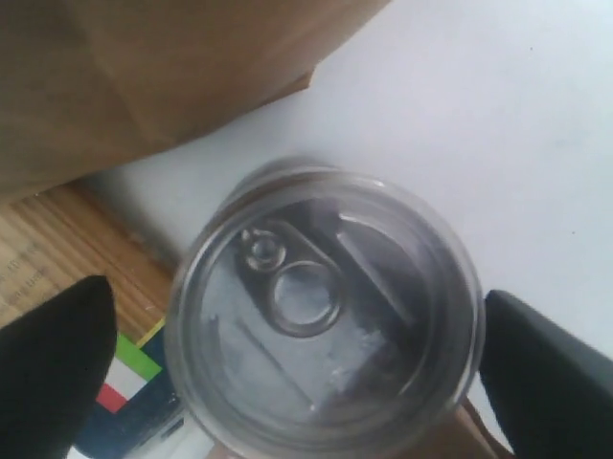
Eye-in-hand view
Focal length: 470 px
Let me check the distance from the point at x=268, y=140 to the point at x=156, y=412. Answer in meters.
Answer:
0.13 meters
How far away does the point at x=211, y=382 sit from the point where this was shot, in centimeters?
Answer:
11 centimeters
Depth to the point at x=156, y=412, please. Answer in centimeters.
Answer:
21 centimeters
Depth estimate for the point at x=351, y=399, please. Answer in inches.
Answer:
4 inches
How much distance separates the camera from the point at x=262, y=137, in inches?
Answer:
9 inches
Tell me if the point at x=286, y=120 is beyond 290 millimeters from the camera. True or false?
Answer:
false
